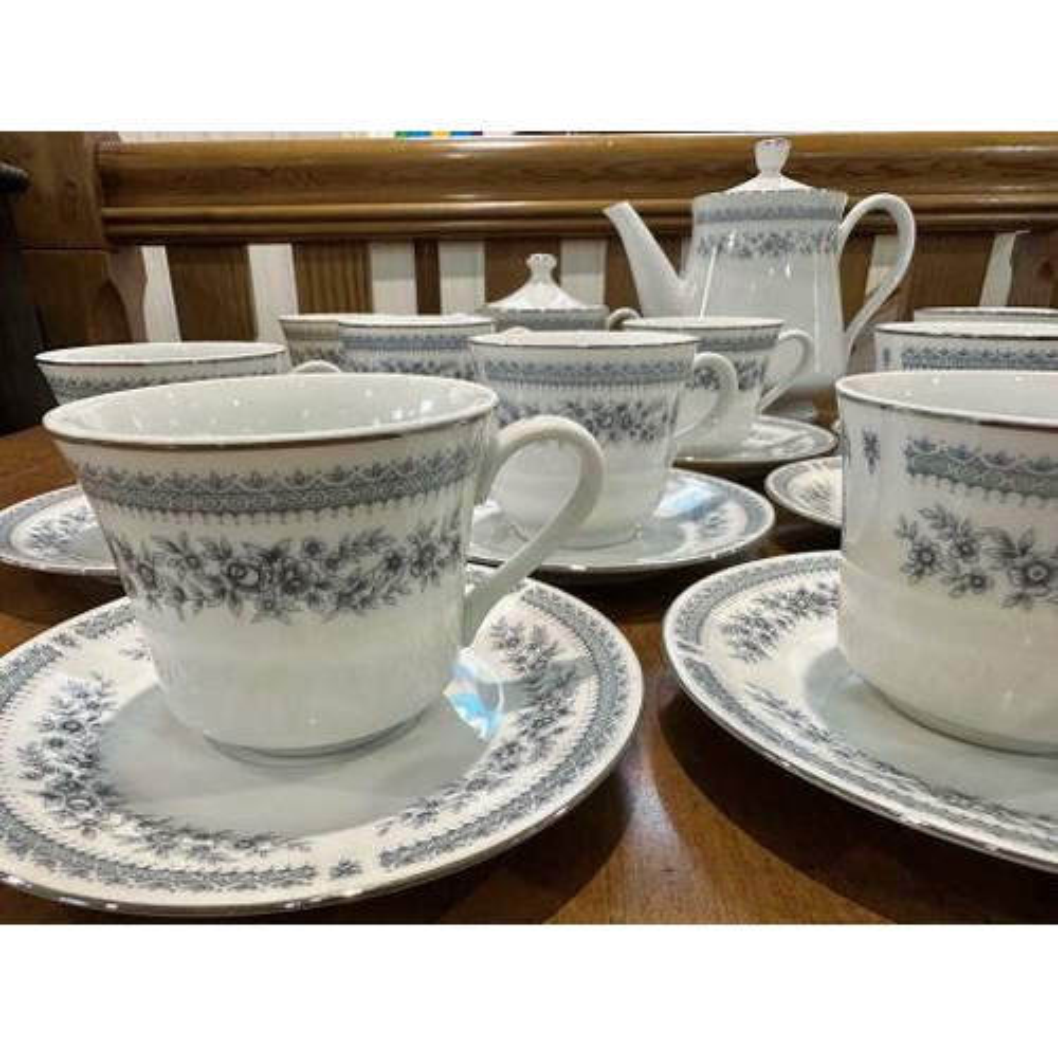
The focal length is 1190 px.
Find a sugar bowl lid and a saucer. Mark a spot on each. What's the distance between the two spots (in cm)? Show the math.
Sugar bowl lid: pixel (538, 290), depth ≈ 87.9 cm
Saucer: pixel (657, 542), depth ≈ 58.3 cm
Difference in the image plane ≈ 19.1 cm
Depth difference = 87.9 − 58.3 = 29.6 cm
Straight-line distance = √(difference in the image plane² + depth difference²) = √(19.1² + 29.6²) = 35.2 cm
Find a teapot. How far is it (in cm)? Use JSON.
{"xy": [769, 261], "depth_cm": 78.5}
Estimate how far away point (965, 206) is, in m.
1.157
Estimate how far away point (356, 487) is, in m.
0.389
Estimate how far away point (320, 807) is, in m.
0.400
